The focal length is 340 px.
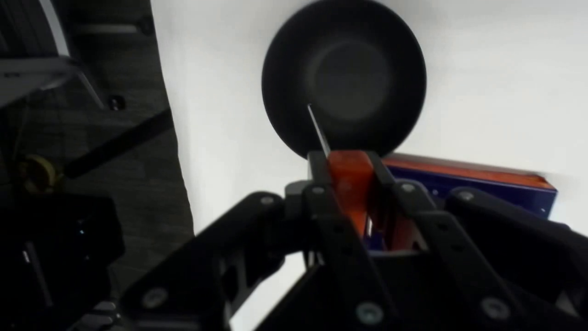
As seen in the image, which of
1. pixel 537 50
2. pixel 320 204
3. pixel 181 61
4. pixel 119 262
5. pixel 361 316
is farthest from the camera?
pixel 119 262

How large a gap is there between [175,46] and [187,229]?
4.459 feet

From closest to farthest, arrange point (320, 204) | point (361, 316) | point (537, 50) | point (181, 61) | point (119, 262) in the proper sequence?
point (361, 316) → point (320, 204) → point (537, 50) → point (181, 61) → point (119, 262)

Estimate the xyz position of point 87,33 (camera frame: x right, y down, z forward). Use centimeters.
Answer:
(-87.7, -56.1, 142.0)

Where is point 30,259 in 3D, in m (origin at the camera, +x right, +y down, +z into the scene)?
(-1.141, 0.399, 1.449)

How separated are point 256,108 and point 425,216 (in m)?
0.385

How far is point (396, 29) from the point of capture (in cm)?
34.2

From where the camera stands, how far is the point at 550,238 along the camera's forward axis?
0.098 m

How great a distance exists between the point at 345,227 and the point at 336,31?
34.2 cm

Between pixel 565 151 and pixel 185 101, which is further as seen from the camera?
pixel 185 101

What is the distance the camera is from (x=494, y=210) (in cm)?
11.1

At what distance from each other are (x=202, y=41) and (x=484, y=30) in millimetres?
342

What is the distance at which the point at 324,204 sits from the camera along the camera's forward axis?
4.41 inches

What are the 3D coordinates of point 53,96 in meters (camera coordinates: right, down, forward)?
(-1.212, -0.354, 1.690)

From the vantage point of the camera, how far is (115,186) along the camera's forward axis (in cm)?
176.4

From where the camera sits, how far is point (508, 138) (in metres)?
0.380

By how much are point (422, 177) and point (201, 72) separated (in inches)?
12.79

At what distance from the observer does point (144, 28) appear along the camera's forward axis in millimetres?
1351

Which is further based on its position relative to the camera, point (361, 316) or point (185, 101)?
point (185, 101)

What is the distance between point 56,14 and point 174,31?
0.927 metres

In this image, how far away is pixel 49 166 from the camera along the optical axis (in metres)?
1.801

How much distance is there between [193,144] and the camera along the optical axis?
51.1 cm

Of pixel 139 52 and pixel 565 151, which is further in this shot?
pixel 139 52
